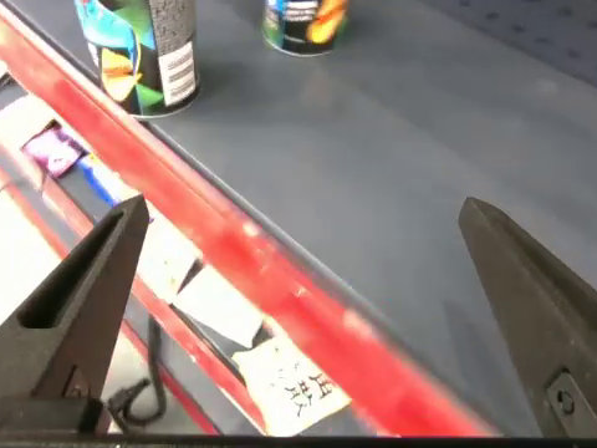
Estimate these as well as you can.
1. how far away is the green cans located at (142, 56) from the camera in this shot
Roughly is fine.
22 centimeters
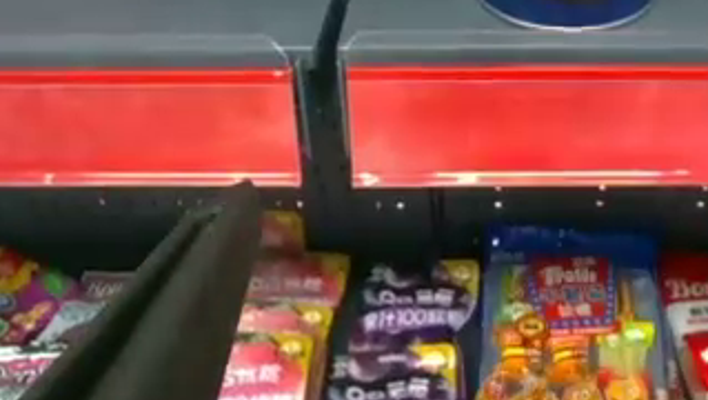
2. how far away is the spot at (362, 243) from the camera in this shot
Roughly is fine.
71 centimeters
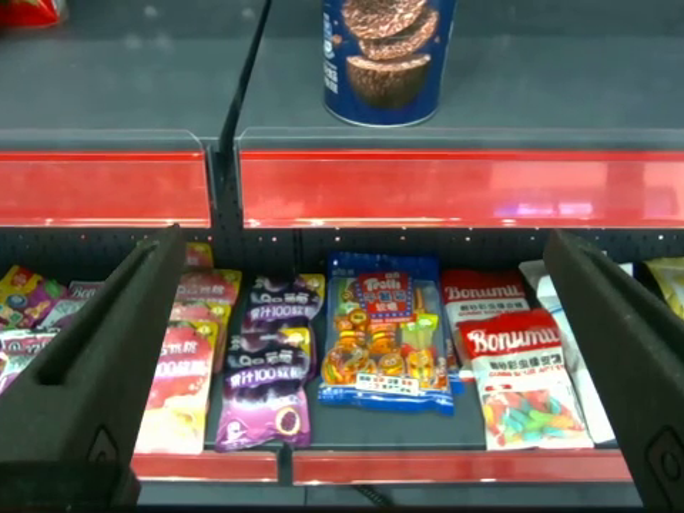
3. how far away is the blue can located at (388, 57) from the camera in this shot
Roughly is fine.
25 centimeters
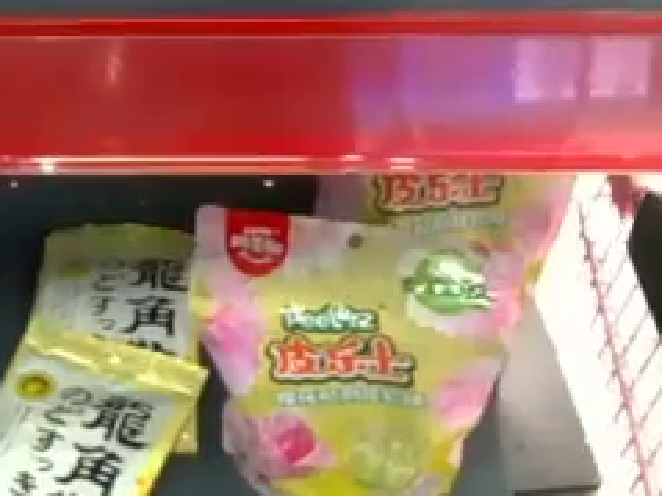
4. how far away is the yellow bag located at (76, 458) from the camera in this shot
Roughly is fine.
56 centimeters
